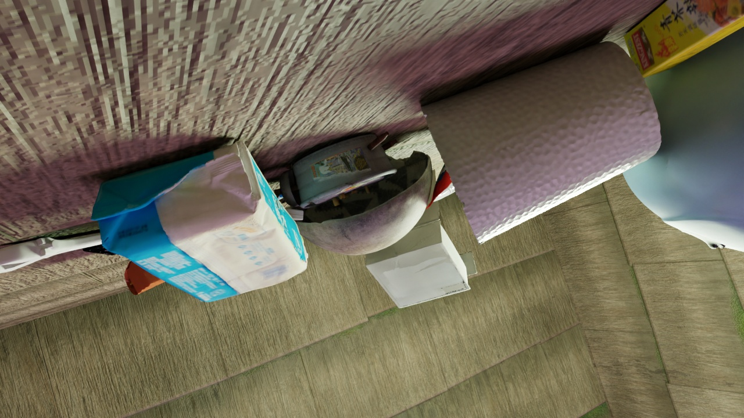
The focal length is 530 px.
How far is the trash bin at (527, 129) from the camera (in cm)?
46.0
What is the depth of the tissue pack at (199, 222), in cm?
45.4
